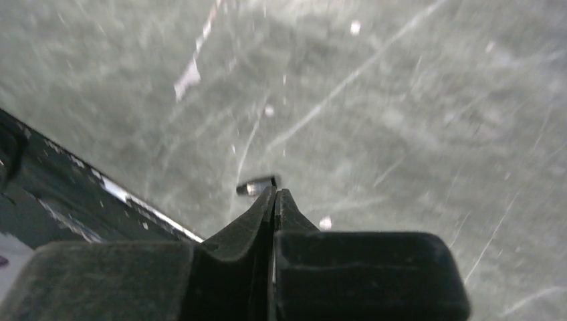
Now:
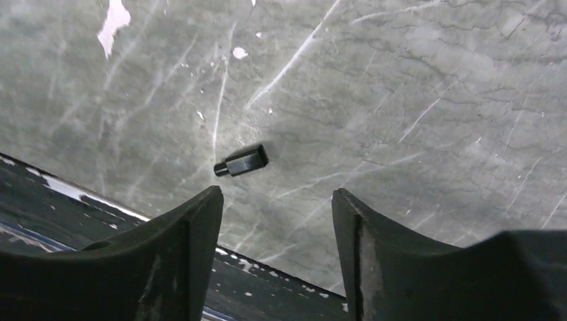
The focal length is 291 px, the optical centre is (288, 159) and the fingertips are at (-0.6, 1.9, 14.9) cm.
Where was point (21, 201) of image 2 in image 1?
[77, 196]
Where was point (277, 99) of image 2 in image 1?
[290, 146]
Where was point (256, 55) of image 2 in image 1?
[280, 114]
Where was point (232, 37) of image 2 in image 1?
[266, 101]
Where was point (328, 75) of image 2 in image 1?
[327, 134]
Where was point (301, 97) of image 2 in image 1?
[307, 146]
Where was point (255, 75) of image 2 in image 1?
[278, 127]
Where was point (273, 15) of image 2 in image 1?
[295, 91]
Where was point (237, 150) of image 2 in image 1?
[255, 178]
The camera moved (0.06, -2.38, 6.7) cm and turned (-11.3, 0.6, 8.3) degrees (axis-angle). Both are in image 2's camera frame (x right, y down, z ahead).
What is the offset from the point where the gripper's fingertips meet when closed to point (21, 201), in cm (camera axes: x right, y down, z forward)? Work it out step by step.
In image 1: (77, 196)
Lens distortion: small
Without the rotation = (77, 196) rotated by (11.3, -0.6, -8.3) degrees = (79, 169)
Parallax in x = 79 - 21 = 58 px
Pixels from centre = 79 - 288 = -209 px
Depth = (focal length × move right - pixels from centre × move ahead) / parallax = (291 × 0.06 - (-209) × 6.7) / 58 = (17.46 - (-1400.3)) / 58 = 1417.76 / 58 = 24.4 cm
Right of the camera ≈ -22.7 cm
Down from the camera ≈ 3.6 cm
From the fingertips = (right, down, depth) - fingertips = (-22.7, 3.6, 24.4) - (-0.6, 1.9, 14.9) = (-22.1, 1.7, 9.5) cm
Between the fingers? no
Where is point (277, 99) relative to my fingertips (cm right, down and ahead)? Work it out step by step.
In image 1: (290, 146)
Lens distortion: small
Without the rotation = (290, 146) rotated by (11.3, -0.6, -8.3) degrees = (281, 87)
Parallax in y = 87 - 99 = -12 px
Pixels from centre = 87 - 159 = -72 px
Depth = (focal length × move down - pixels from centre × move ahead) / parallax = (291 × (-2.38) - (-72) × 6.7) / (-12) = (-692.58 - (-482.4)) / (-12) = -210.18 / (-12) = 17.5 cm
Right of the camera = (x - centre x) × depth / focal length = (277 - 288) × 17.5 / 291 = -0.7 cm
Down from the camera = (y - centre y) × depth / focal length = (99 - 159) × 17.5 / 291 = -3.6 cm
From the fingertips = (right, down, depth) - fingertips = (-0.7, -3.6, 17.5) - (-0.6, 1.9, 14.9) = (-0.1, -5.5, 2.6) cm
Between the fingers? no
